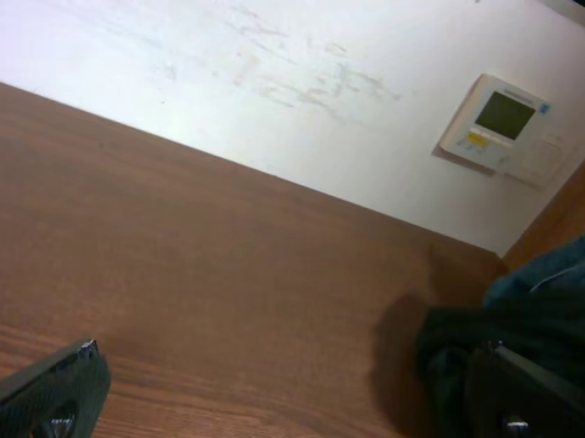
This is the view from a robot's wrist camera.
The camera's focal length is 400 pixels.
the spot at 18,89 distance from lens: 53.0 cm
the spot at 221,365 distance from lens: 29.4 cm
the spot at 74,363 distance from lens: 8.2 cm
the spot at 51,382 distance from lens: 7.4 cm
